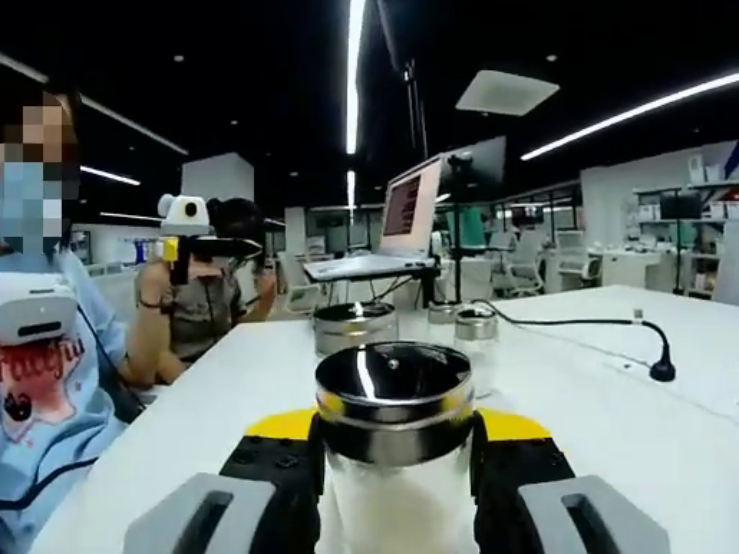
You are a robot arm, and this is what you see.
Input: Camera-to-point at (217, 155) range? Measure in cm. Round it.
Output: approx. 384 cm
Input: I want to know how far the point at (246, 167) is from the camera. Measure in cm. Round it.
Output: approx. 438 cm
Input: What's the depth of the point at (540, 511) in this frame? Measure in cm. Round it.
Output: approx. 4 cm
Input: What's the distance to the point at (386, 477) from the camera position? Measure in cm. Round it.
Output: approx. 8 cm
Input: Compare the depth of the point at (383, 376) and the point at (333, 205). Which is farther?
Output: the point at (333, 205)
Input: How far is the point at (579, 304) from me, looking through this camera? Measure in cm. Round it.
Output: approx. 61 cm
